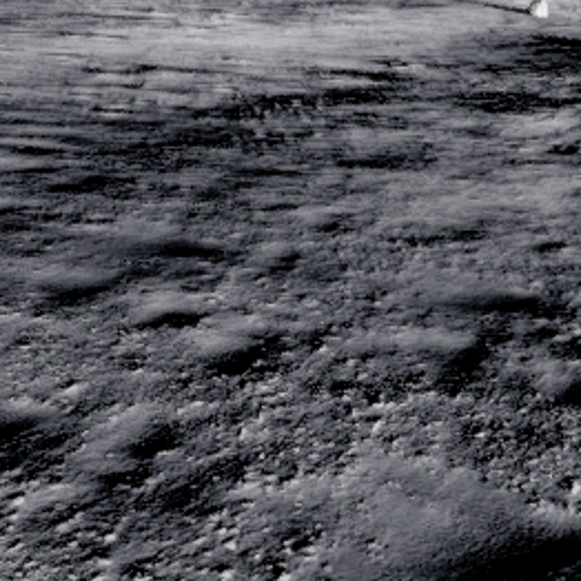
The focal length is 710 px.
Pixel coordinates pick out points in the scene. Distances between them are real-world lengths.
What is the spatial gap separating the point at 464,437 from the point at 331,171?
26.6 ft

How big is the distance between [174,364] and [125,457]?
133 cm

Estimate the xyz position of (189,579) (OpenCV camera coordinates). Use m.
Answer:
(-0.56, 1.66, 4.57)

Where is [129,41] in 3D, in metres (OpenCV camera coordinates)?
(-5.75, -9.10, 25.25)

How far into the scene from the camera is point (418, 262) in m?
9.51

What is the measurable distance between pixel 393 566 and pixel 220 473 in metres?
1.42

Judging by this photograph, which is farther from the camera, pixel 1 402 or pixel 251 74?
pixel 251 74

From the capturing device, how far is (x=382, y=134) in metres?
16.5

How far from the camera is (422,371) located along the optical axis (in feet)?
22.8

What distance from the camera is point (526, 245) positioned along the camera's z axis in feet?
34.4

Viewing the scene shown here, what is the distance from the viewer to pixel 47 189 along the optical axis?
11.2 meters

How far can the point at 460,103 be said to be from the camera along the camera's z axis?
20666mm

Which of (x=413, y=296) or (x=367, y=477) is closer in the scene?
(x=367, y=477)

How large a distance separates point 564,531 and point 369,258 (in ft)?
16.4

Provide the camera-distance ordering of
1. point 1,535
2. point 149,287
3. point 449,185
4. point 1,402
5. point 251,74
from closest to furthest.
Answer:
point 1,535 < point 1,402 < point 149,287 < point 449,185 < point 251,74

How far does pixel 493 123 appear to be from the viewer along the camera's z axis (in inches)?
738

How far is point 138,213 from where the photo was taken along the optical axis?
34.4 ft

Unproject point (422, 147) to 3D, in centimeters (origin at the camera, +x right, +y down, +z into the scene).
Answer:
(303, -330, 1566)

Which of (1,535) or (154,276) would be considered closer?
(1,535)

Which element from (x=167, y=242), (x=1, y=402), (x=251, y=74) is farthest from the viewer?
(x=251, y=74)

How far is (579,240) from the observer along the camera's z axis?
35.6 ft

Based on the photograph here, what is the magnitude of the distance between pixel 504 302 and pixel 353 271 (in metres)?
1.91

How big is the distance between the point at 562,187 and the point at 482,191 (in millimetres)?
2090
